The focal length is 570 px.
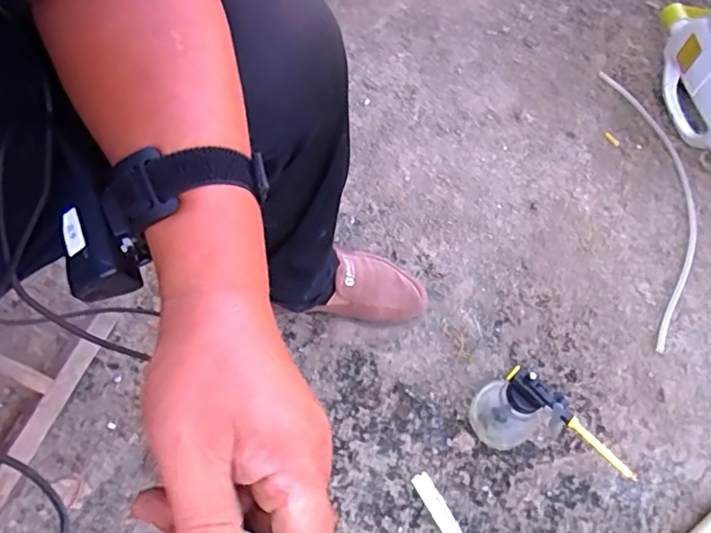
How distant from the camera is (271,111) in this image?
44.5cm

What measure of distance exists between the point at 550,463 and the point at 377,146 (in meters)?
0.562

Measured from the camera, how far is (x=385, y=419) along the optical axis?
2.474ft

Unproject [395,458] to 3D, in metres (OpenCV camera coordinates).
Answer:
(0.052, 0.236, 0.728)

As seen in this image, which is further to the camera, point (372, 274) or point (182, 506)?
point (372, 274)

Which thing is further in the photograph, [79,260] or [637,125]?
[637,125]

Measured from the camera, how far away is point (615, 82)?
1.035m

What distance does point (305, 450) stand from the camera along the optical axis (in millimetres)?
247

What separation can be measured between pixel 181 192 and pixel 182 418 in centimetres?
10.9

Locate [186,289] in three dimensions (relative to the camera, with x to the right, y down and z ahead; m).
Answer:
(-0.078, 0.010, 0.271)

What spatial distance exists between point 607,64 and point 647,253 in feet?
1.389

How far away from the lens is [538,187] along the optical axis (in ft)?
3.053

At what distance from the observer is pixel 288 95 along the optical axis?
0.437 metres

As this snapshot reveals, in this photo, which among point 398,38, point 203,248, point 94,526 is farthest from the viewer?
point 398,38

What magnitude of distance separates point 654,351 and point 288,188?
585 millimetres

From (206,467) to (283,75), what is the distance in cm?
29.8

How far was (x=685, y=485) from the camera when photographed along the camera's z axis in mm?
706

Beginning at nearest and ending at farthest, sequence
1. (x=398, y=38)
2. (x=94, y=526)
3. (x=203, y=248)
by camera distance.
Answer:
(x=203, y=248) → (x=94, y=526) → (x=398, y=38)

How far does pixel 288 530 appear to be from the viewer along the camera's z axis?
0.801 feet

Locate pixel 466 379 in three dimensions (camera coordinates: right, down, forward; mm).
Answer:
(152, 151, 778)

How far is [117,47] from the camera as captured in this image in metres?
0.295

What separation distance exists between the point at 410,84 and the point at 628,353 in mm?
605

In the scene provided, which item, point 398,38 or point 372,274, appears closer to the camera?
point 372,274
